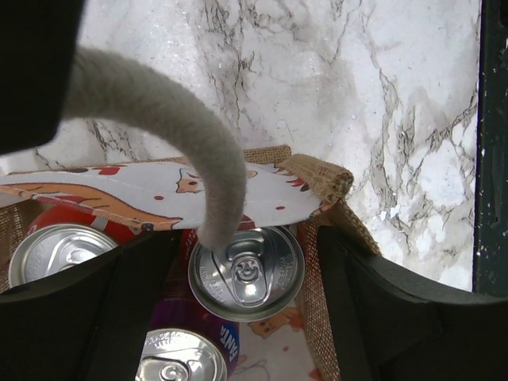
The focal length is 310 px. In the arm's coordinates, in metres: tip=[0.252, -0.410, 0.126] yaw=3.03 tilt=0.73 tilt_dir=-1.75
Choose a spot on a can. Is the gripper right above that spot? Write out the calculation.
Can: pixel (246, 281)
Spot straight below the gripper: (241, 233)
Gap right in the image: about 0.001 m
Gap up in the image: about -0.020 m
Image right, in the arm's axes = (cos(yaw), sin(yaw)) = (cos(3.03), sin(3.03)) = (-0.994, 0.111)
Image up, in the arm's axes = (-sin(yaw), cos(yaw)) = (-0.111, -0.994)
Move = gap right * image right + gap up * image up = 0.001 * (-0.994, 0.111) + (-0.020) * (-0.111, -0.994) = (0.001, 0.020) m
Target = tip + move = (0.252, -0.410) + (0.001, 0.020) = (0.253, -0.390) m
Length of the move = sqrt(0.001^2 + 0.020^2) = 0.02002 m
Lined up (within 0.02 m)? 0.02002 >= 0.02, so no
